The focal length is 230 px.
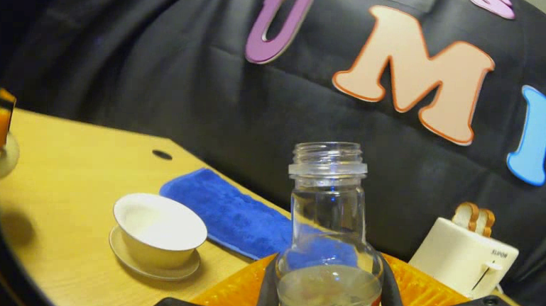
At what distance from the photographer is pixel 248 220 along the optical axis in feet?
1.185

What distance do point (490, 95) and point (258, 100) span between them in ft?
2.011

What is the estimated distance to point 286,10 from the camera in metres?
0.539

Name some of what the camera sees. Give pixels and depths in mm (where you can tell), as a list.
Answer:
- teacup (160, 230)
- white toaster (464, 255): 206 mm
- bottle (327, 265): 96 mm

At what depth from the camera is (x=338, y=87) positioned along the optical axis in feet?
1.635

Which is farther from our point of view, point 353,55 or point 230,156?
point 230,156

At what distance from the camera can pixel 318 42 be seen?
1.751ft

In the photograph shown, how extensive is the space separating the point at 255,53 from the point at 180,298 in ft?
2.050

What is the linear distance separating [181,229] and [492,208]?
627 millimetres

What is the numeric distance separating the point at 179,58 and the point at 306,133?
559 mm

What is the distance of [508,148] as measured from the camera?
0.325 meters

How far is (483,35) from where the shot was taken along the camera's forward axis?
0.357m

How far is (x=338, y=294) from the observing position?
87mm

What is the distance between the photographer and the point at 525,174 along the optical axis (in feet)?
0.964

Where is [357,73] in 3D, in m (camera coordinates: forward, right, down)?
(0.480, 0.190, -0.219)

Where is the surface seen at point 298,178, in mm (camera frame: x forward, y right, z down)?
(109, 12, 14)

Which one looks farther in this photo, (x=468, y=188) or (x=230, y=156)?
(x=230, y=156)

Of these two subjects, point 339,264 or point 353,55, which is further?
point 353,55
